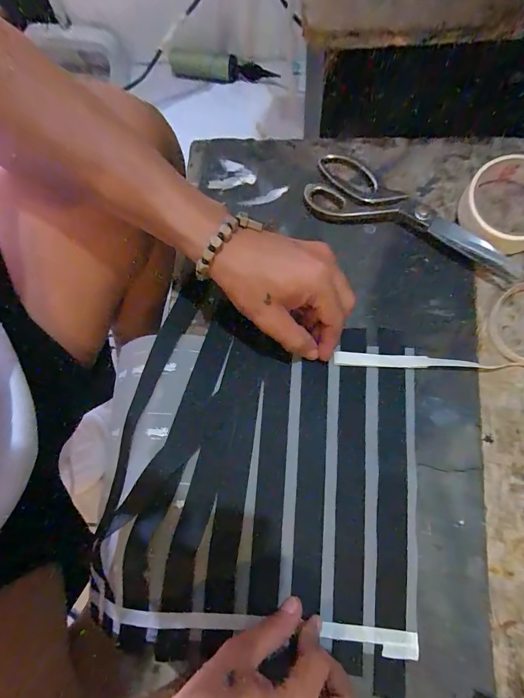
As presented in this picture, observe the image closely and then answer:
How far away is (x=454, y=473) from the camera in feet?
0.954

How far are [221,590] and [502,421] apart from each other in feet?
0.977

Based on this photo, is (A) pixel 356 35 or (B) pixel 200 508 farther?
(A) pixel 356 35

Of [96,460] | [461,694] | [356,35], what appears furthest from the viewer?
[96,460]

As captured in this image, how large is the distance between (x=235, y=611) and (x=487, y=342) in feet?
1.114

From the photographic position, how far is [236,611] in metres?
0.256

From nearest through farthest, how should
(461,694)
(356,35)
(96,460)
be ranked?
(461,694)
(356,35)
(96,460)

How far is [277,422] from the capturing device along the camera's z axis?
0.321 metres

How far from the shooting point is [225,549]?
277 mm

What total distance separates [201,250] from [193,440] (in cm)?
16.2

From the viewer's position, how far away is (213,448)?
1.016 ft

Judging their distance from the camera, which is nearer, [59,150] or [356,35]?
[59,150]

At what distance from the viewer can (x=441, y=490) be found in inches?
11.26

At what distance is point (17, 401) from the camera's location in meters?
0.319

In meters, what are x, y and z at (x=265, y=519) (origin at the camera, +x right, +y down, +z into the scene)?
(0.004, 0.160, 0.289)

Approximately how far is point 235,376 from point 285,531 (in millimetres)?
152

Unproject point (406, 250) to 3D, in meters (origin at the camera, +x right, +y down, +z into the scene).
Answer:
(0.150, -0.091, 0.370)

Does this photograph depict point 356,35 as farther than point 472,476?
Yes

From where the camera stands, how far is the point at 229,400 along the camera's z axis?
0.329m

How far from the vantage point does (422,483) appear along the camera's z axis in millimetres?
290

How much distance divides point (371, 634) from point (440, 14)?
0.590 meters

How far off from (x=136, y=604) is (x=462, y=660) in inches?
10.88

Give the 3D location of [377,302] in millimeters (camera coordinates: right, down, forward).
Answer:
(119, -39, 359)
